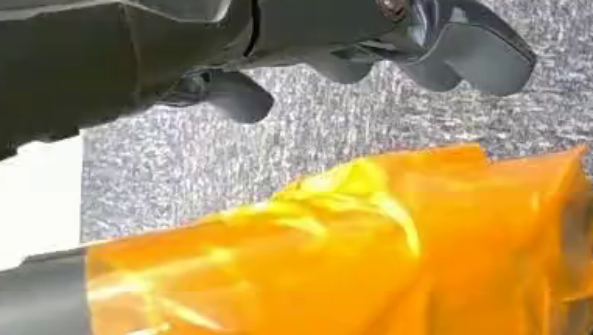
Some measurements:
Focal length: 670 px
[request] Is pixel (464, 137) farther from the camera than pixel (173, 156)?
[reply] No.
[request] Is pixel (316, 112) farther from the camera than pixel (167, 181)?
[reply] No.
[request] Is pixel (389, 116) farther from the camera than pixel (589, 8)?
[reply] Yes.
[request] Pixel (279, 83) — depth?
[reply] 82.3 cm.
[request] what's the real distance pixel (464, 137) to pixel (316, 112)
[reply] 20.2 cm.
